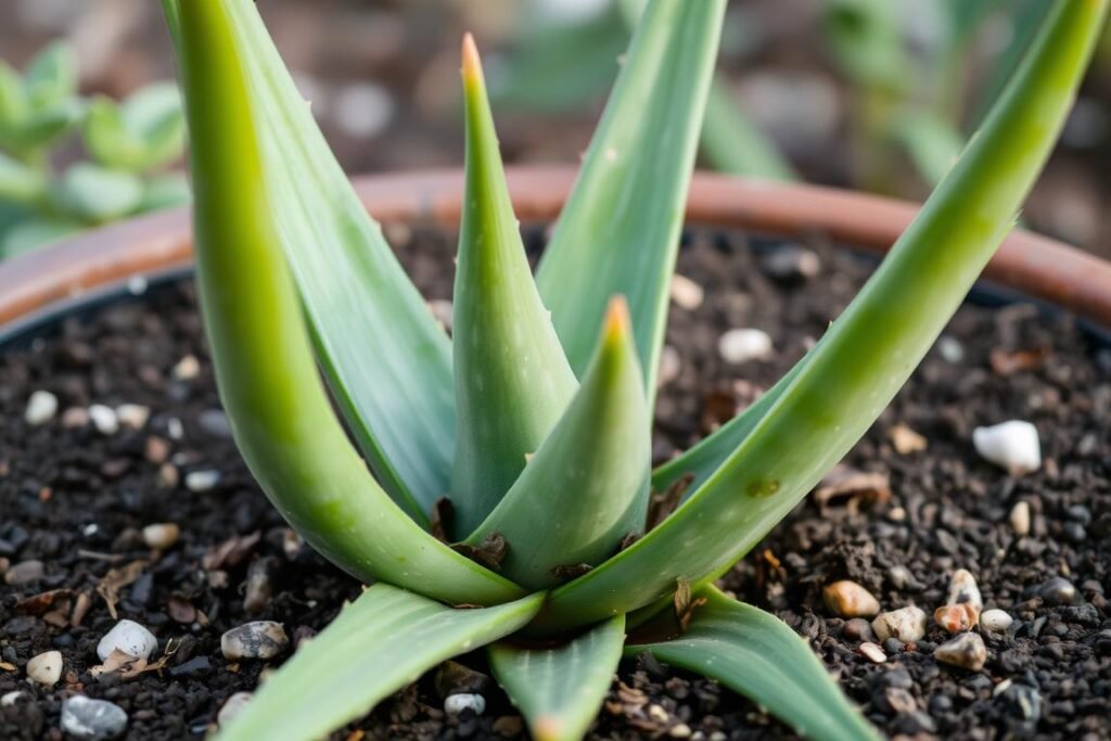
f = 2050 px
> Depth to the thick fleshy leaf at <496, 333>, please. Report lengths in cm. Just the number.
41.2
> Which sits further from the lens, the small pebble at <255, 641> or the spot at pixel <877, 318>?
small pebble at <255, 641>
> Nearer to camera: the spot at pixel <150, 527>, or the spot at pixel <1048, 66>?
spot at pixel <1048, 66>
